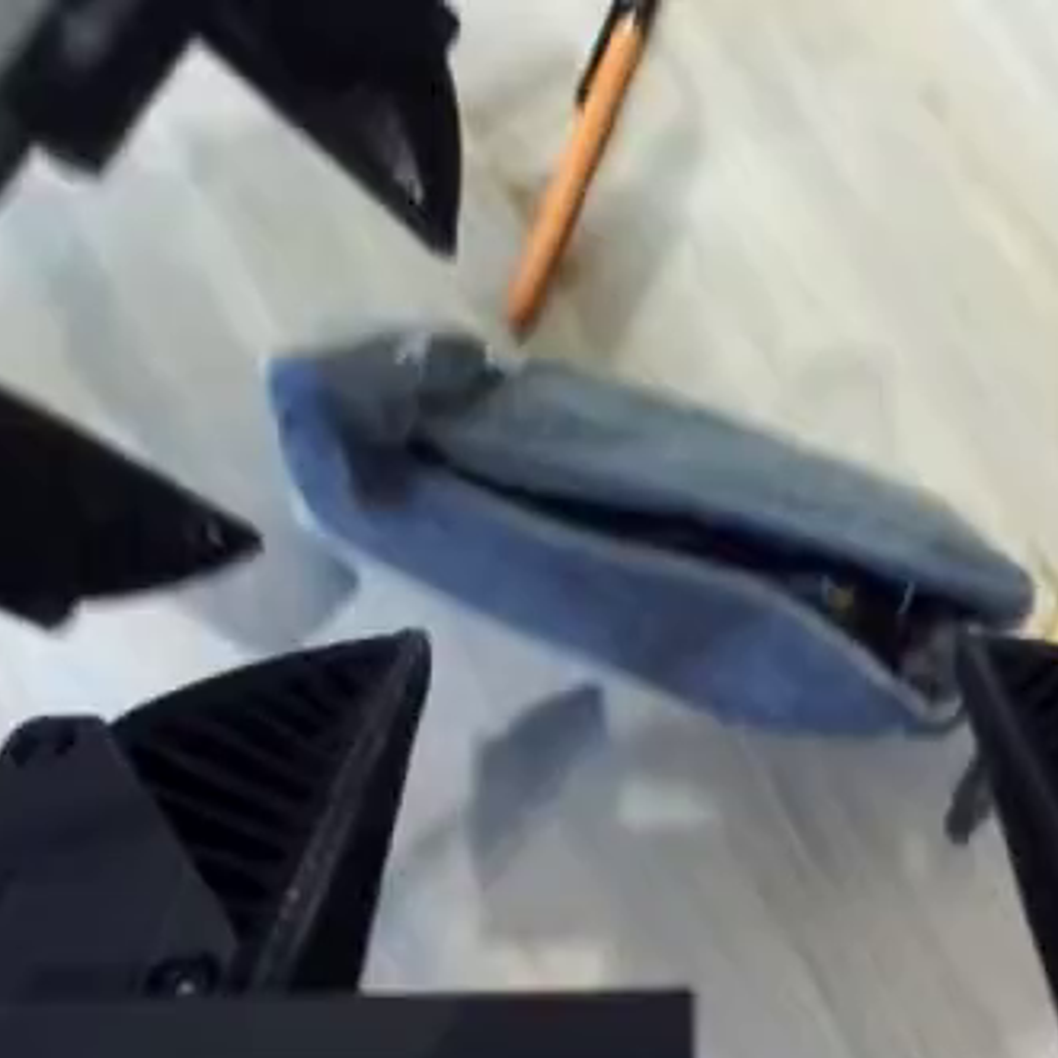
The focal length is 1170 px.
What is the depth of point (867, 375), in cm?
39.7
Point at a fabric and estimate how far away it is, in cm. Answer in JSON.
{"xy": [707, 557], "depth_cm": 31.6}
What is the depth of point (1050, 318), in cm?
39.8
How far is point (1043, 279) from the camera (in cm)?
40.0
